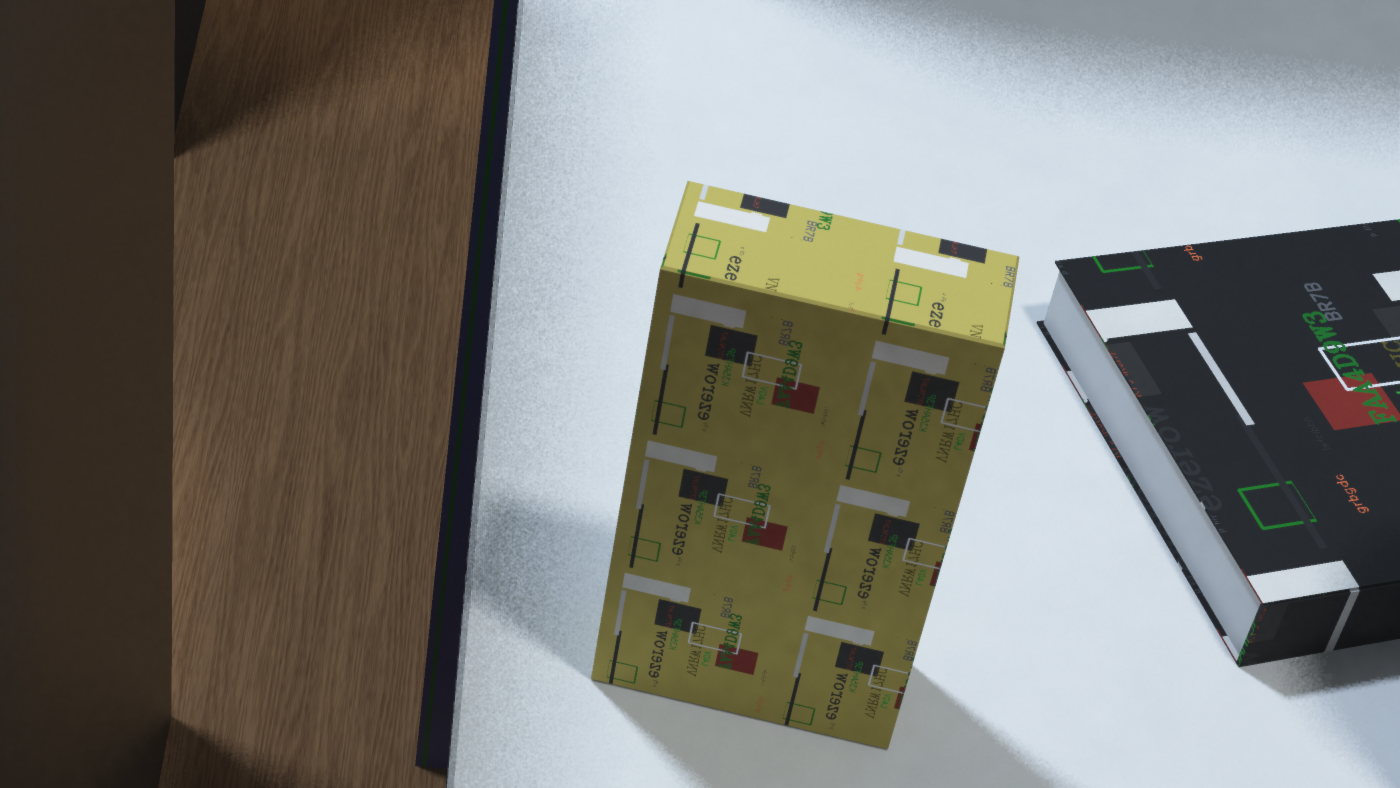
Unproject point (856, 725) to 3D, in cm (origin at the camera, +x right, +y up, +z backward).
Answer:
(4.8, -10.3, -84.4)

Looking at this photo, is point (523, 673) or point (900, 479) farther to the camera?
point (523, 673)

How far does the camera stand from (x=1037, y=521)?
0.931 meters

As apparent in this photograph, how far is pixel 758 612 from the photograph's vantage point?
818 millimetres

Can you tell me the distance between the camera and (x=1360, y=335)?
0.978 m

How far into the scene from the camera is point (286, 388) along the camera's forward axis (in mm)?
1783

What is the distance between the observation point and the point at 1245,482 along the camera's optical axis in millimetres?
914

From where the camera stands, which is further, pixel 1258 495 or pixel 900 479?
pixel 1258 495

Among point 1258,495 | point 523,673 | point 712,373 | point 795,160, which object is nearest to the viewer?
point 712,373

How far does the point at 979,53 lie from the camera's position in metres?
1.123

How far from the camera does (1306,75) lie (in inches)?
45.04

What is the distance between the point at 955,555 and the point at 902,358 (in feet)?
0.616

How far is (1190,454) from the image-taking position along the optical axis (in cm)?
92.0

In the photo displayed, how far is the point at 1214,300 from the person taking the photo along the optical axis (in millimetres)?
981

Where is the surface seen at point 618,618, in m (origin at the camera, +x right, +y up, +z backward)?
(-0.025, -0.068, -0.831)

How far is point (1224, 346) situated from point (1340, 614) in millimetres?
116

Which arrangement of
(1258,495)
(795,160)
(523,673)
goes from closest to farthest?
(523,673)
(1258,495)
(795,160)

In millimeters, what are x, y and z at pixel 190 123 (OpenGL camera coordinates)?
(-367, 195, -1964)

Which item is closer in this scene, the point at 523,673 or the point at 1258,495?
the point at 523,673

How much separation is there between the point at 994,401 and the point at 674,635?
19.3cm

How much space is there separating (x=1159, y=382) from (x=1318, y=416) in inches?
2.21

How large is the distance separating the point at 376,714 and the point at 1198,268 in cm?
74.8

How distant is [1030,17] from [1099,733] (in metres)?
0.387
